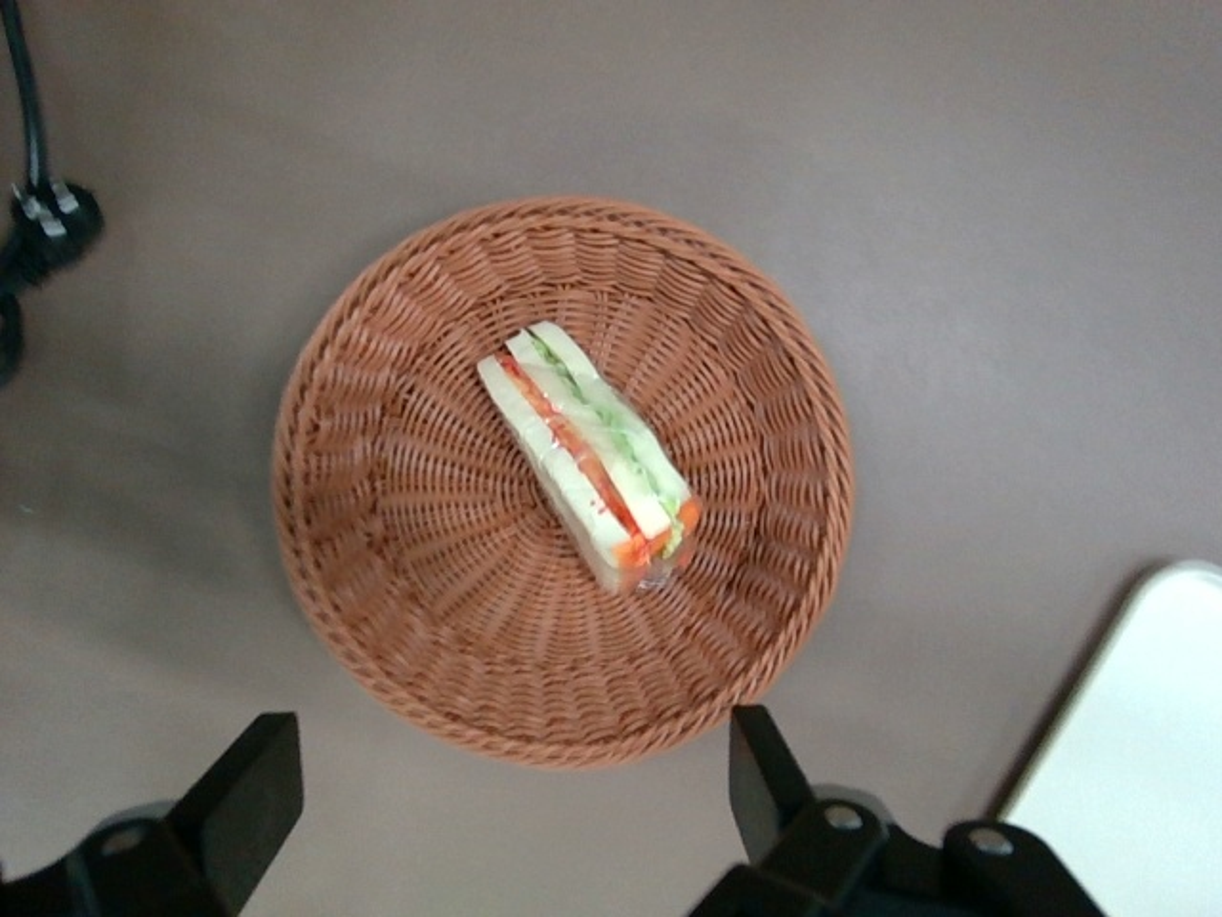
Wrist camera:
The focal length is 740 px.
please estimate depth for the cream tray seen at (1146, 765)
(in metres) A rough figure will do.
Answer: 0.47
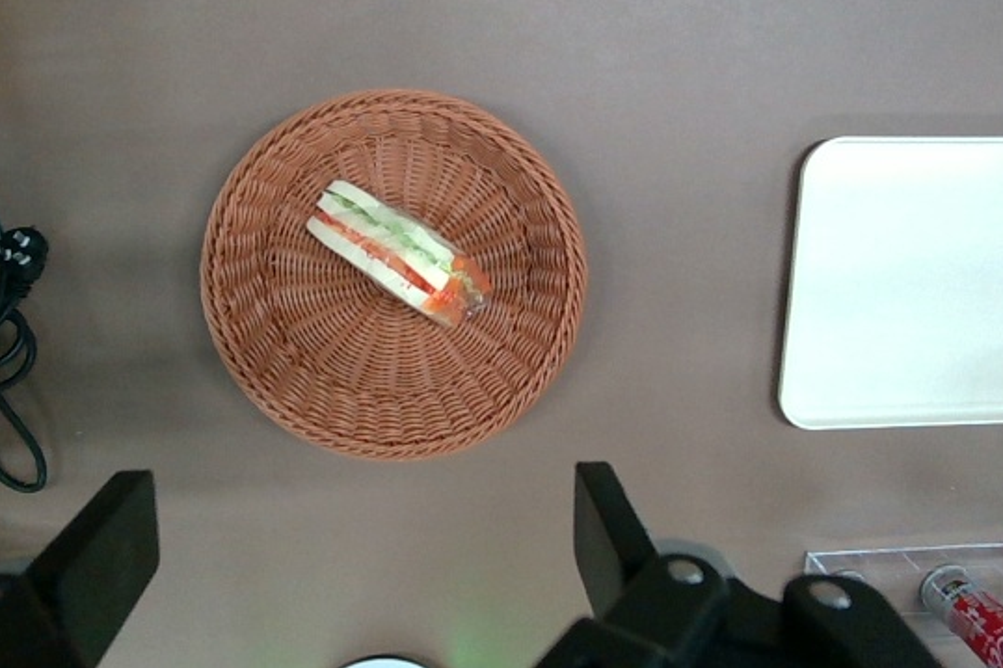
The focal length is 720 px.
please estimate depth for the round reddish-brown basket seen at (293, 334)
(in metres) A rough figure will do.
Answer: 0.60
